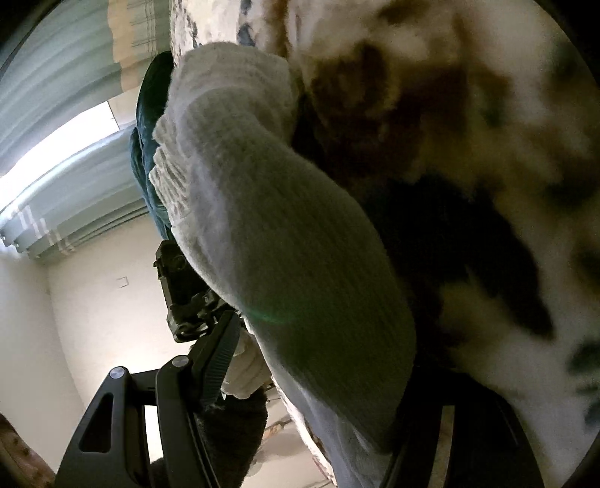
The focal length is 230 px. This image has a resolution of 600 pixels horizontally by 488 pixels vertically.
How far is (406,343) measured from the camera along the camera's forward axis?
6.1 cm

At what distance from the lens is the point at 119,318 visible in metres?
1.795

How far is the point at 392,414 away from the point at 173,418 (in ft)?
0.235

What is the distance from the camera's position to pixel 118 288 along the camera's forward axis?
1887 mm

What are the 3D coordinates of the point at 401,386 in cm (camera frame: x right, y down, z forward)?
(3.2, 4.2, 6.0)

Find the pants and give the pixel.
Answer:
(293, 263)

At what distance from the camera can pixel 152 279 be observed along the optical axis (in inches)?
81.76

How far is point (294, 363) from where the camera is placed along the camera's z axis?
6.1 centimetres

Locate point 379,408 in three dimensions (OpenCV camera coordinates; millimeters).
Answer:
(25, 49, 58)

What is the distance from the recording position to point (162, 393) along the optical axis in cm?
6.1

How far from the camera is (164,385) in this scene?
6.5 centimetres

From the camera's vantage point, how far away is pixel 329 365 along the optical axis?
0.060 meters
